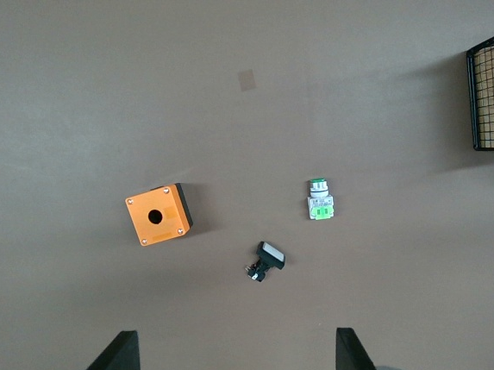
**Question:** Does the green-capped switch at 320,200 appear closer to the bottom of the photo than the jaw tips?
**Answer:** no

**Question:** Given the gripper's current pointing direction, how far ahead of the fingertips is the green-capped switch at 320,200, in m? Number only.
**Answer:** 0.369

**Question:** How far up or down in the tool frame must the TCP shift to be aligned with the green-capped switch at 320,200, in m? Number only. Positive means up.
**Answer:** 0.046

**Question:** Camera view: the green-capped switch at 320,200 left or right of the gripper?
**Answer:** right

